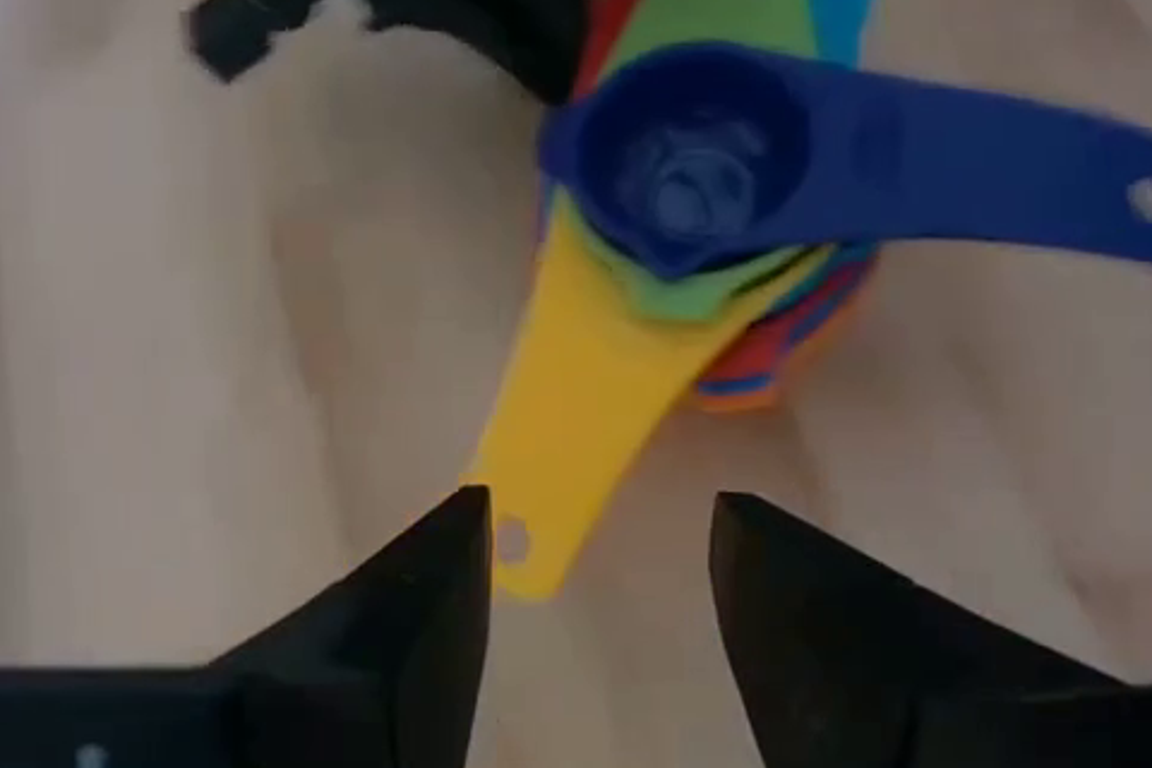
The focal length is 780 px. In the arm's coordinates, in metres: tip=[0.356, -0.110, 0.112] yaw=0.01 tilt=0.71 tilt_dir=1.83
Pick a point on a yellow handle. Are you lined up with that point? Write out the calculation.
Yellow handle: pixel (572, 411)
Spot straight below the gripper: (667, 596)
Offset right in the picture ≈ -0.014 m
Offset up in the picture ≈ 0.032 m
Picture right, in the arm's axes = (cos(yaw), sin(yaw)) = (cos(0.01), sin(0.01)) = (1.000, 0.010)
Picture up, in the arm's axes = (-sin(yaw), cos(yaw)) = (-0.010, 1.000)
Move = offset right × picture right + offset up × picture up = -0.014 × (1.000, 0.010) + 0.032 × (-0.010, 1.000) = (-0.014, 0.032) m
Target = tip + move = (0.356, -0.110) + (-0.014, 0.032) = (0.342, -0.078) m
Length of the move = √((-0.014)² + 0.032²) = 0.035 m
Lined up (within 0.02 m)? 0.035 ≥ 0.02, so no
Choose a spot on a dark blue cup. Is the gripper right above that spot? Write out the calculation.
Dark blue cup: pixel (692, 169)
Spot straight below the gripper: (667, 596)
Offset right in the picture ≈ 0.015 m
Offset up in the picture ≈ 0.079 m
Picture right, in the arm's axes = (cos(yaw), sin(yaw)) = (cos(0.01), sin(0.01)) = (1.000, 0.010)
Picture up, in the arm's axes = (-sin(yaw), cos(yaw)) = (-0.010, 1.000)
Move = offset right × picture right + offset up × picture up = 0.015 × (1.000, 0.010) + 0.079 × (-0.010, 1.000) = (0.014, 0.079) m
Target = tip + move = (0.356, -0.110) + (0.014, 0.079) = (0.370, -0.031) m
Length of the move = √(0.014² + 0.079²) = 0.080 m
Lined up (within 0.02 m)? 0.080 ≥ 0.02, so no
